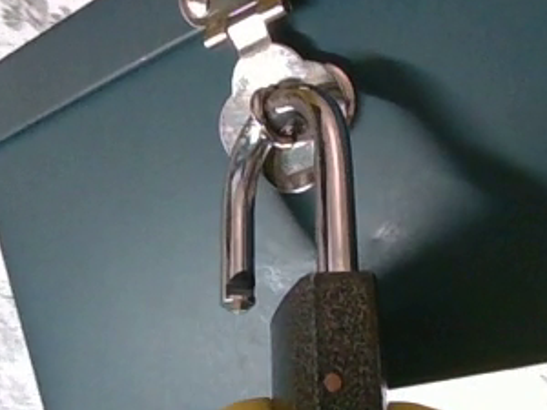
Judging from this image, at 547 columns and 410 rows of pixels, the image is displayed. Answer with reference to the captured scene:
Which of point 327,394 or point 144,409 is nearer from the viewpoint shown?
point 327,394

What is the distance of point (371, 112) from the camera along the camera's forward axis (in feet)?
0.371

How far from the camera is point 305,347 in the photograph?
82 millimetres

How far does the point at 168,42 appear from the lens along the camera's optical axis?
12.9cm

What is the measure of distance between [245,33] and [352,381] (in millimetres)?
62

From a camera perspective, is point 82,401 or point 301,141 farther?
point 82,401

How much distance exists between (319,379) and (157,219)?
2.53 inches

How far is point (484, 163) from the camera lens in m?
0.104

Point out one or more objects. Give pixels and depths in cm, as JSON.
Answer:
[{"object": "small dark metal padlock", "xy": [325, 361], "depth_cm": 7.9}]

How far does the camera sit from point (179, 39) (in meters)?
0.128

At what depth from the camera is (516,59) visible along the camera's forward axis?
3.96 inches

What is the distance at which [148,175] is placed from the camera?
135mm

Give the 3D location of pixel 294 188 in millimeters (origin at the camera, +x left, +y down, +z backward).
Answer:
(-4, -3, -117)

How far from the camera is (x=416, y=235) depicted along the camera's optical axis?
111 mm

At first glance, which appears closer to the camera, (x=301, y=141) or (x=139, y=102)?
(x=301, y=141)

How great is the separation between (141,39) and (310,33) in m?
0.035

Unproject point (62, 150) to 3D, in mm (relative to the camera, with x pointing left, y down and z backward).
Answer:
(42, -11, -147)

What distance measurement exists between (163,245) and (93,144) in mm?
25
